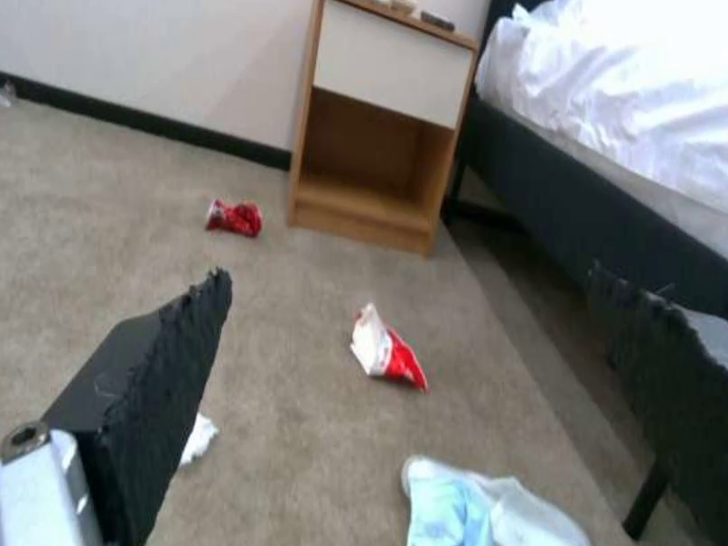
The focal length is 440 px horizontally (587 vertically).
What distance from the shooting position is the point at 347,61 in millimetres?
1028

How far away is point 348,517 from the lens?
0.550m

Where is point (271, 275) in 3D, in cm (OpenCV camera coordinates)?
(-19.6, 0.4, 94.0)

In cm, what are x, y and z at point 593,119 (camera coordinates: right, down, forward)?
(42.6, -21.3, 80.0)

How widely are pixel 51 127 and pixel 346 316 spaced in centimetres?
93.7

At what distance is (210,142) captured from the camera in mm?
1397

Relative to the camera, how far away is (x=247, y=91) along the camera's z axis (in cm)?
136.6

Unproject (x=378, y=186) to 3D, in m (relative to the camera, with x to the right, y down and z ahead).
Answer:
(0.047, -0.200, 1.352)

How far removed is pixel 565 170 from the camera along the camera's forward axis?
0.893m

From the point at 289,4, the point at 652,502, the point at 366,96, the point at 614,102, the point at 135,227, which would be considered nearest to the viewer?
the point at 652,502

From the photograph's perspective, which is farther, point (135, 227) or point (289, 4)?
point (289, 4)

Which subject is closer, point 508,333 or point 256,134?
point 508,333

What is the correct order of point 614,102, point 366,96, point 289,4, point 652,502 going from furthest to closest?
point 289,4, point 366,96, point 614,102, point 652,502

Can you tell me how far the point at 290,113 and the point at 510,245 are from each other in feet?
2.655

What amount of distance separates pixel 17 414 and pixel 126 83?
994 millimetres

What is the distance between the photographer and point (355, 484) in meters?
0.592

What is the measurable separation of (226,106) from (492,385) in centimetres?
101.9

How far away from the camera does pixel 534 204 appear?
100.7 cm

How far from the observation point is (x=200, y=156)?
4.373 ft

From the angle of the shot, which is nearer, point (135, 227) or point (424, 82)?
point (135, 227)

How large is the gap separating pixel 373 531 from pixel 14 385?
480 millimetres

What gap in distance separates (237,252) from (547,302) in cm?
84.2

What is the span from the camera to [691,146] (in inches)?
24.06
